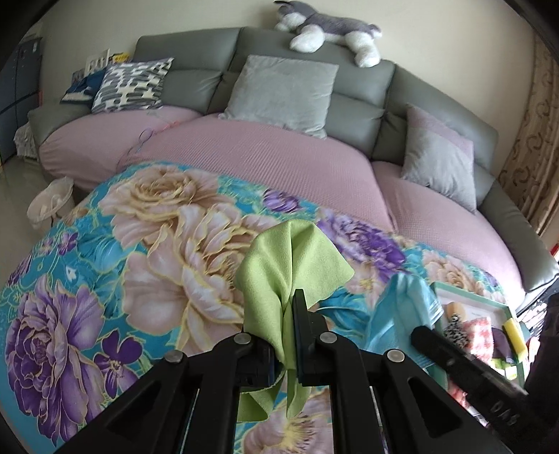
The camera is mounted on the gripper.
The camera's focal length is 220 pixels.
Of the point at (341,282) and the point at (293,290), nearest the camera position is the point at (293,290).
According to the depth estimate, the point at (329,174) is 54.0 cm from the camera.
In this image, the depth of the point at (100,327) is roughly 16.3 cm.
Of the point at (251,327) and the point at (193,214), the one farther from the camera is the point at (193,214).
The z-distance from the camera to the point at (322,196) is 45.9 cm.
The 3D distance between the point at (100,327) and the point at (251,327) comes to 21.4 cm.
